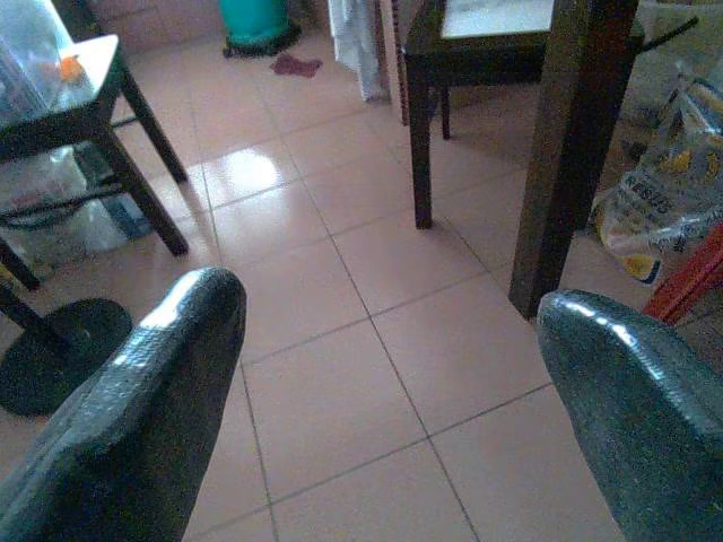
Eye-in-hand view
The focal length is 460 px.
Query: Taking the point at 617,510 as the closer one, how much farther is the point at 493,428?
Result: 27.3 inches
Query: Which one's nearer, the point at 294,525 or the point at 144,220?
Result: The point at 294,525
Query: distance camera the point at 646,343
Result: 2.8 inches
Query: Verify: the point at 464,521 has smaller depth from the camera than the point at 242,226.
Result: Yep
